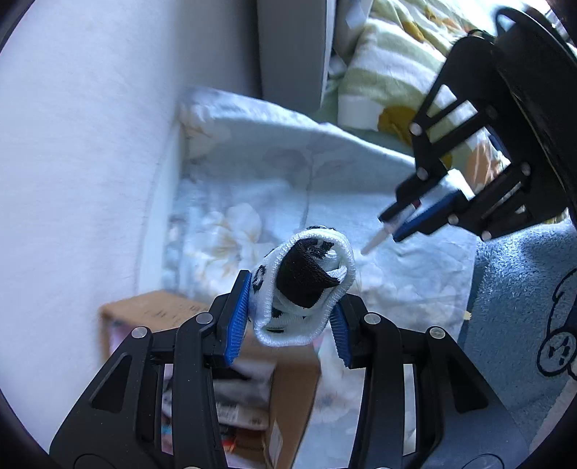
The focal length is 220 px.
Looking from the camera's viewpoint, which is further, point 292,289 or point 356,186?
point 356,186

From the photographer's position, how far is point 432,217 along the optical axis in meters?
0.106

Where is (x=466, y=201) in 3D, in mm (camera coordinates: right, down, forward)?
(98, -18, 93)

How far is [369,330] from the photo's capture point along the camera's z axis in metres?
0.071

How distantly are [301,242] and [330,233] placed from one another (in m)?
0.012

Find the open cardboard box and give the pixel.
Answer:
(293, 385)

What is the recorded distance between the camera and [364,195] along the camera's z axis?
23.3cm

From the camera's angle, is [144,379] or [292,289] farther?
[292,289]

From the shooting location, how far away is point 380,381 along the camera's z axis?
0.161ft

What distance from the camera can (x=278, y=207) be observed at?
0.234 m

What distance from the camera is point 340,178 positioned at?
232 mm

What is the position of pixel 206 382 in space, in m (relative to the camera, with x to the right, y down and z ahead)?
(-0.024, 0.043, 0.051)

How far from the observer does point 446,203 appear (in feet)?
0.313

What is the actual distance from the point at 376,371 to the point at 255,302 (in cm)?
6.1

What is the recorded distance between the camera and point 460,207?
0.092m

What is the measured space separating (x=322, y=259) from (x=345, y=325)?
0.028m

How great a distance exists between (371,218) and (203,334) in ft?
0.657
